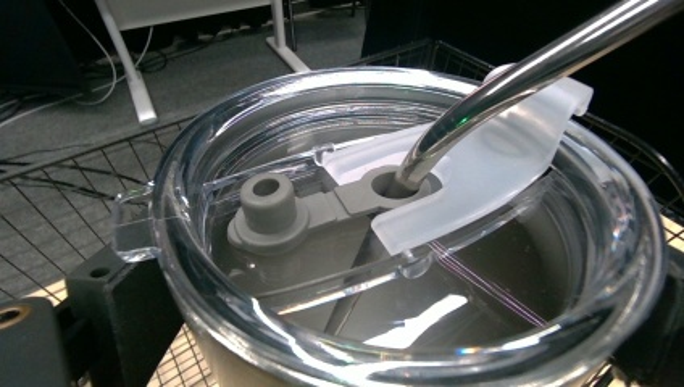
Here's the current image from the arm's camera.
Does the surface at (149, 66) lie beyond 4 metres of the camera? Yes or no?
no
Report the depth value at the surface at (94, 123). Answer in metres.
around 1.473 metres
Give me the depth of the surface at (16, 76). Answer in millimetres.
around 1381 millimetres
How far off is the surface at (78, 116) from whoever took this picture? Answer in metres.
around 1.497 metres
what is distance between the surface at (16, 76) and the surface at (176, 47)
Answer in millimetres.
around 723 millimetres
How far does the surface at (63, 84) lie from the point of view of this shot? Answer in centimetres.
around 140.2 centimetres
